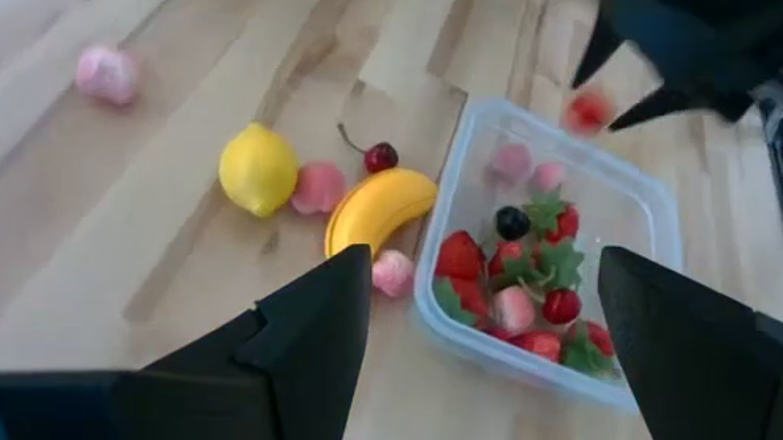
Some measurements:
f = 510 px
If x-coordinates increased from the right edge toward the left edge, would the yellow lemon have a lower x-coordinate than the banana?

no

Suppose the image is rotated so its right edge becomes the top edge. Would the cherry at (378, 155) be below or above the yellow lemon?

above

